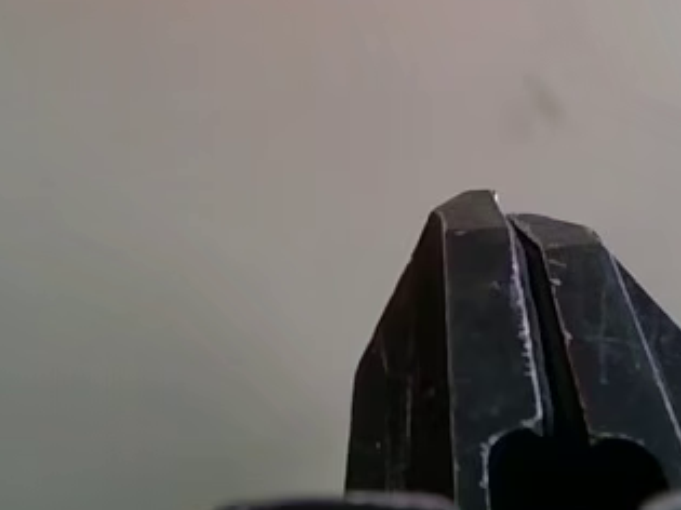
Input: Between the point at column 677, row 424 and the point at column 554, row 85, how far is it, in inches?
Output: roughly 3.8in
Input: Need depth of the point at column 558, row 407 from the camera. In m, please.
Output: roughly 0.065m
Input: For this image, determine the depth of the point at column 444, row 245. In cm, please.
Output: roughly 7.7cm
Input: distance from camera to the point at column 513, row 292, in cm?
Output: roughly 7.2cm
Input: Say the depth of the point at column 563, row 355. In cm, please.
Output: roughly 6.7cm
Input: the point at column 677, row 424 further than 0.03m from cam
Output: yes
